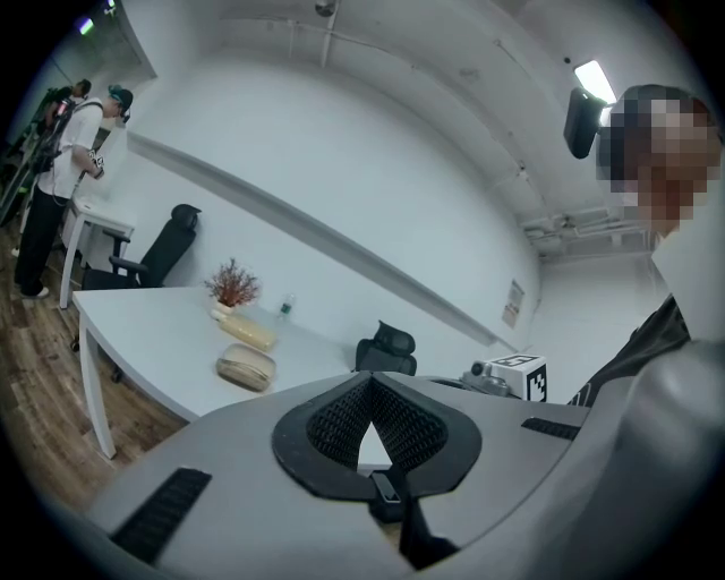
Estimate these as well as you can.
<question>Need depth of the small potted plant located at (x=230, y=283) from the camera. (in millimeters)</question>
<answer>586 millimeters</answer>
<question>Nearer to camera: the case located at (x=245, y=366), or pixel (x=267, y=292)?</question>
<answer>the case located at (x=245, y=366)</answer>
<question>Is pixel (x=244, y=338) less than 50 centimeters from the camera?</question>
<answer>no</answer>
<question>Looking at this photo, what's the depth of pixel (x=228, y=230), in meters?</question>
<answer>1.01 meters</answer>
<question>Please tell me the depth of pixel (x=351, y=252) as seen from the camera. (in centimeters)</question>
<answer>129 centimeters</answer>
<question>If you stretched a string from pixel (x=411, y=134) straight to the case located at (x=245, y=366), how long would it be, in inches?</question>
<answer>80 inches</answer>
